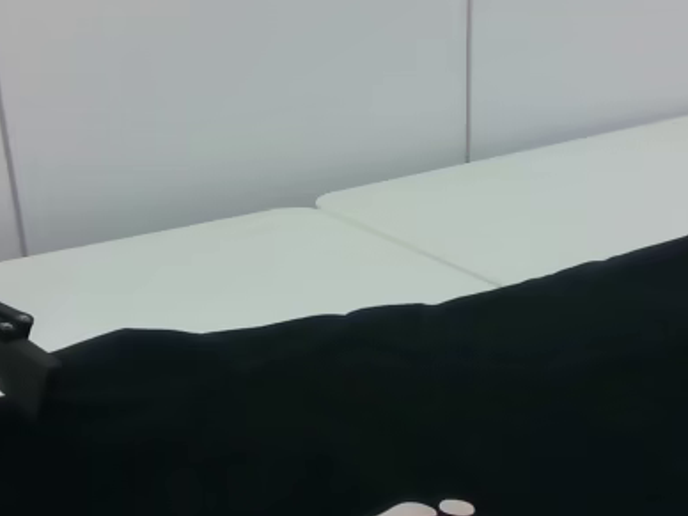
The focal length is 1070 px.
**In this image, which is closer: the shirt seen at 445,437 or the spot at pixel 586,295?**
The shirt seen at 445,437.

**distance camera the spot at pixel 493,29**
Around 95 centimeters.

**How far back from the lens is the spot at pixel 664,179?**
Around 86 centimeters.

**What's the distance from my viewpoint to the spot at pixel 648,199?**
Around 82 centimeters.

